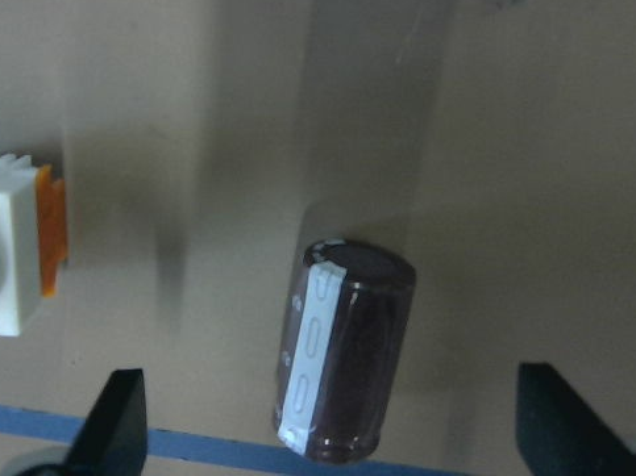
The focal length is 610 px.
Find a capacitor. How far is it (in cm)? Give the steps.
Position in the image: (349, 299)
Edge pixels: (281, 338), (396, 365)
Size in the image = √((396 - 281)² + (365 - 338)²) = 118 px
Real size ≈ 3.1 cm
Distance from the camera = focal length × real size / size in the image = 610 × 3.1 / 118 = 16.0 cm
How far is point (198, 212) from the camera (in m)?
0.175
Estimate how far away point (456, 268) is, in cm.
17.5
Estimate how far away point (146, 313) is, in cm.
18.3
